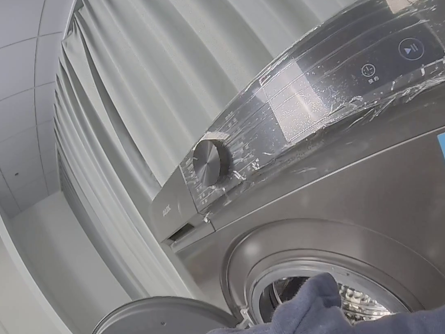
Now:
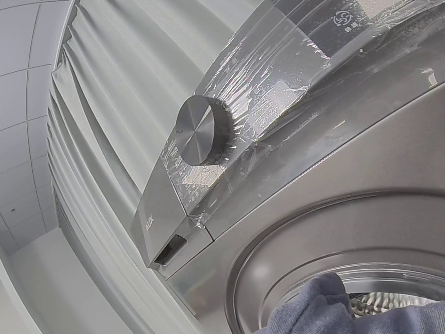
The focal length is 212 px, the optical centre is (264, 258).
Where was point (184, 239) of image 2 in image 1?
[193, 227]
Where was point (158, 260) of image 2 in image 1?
[171, 238]
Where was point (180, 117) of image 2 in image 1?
[196, 151]
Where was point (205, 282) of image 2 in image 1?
[206, 258]
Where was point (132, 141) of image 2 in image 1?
[142, 117]
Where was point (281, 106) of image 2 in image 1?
[260, 162]
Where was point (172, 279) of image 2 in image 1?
[178, 252]
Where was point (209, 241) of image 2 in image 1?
[212, 230]
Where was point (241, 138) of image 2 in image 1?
[236, 174]
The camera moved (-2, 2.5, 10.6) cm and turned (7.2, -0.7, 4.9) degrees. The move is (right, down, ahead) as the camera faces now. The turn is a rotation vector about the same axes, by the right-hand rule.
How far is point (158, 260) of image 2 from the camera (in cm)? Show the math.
Match in image 1: (171, 238)
Lens distortion: too large to triangulate
Estimated depth ≈ 34.2 cm
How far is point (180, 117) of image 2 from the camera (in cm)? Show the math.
Match in image 1: (196, 151)
Lens distortion: too large to triangulate
Estimated depth ≈ 16.2 cm
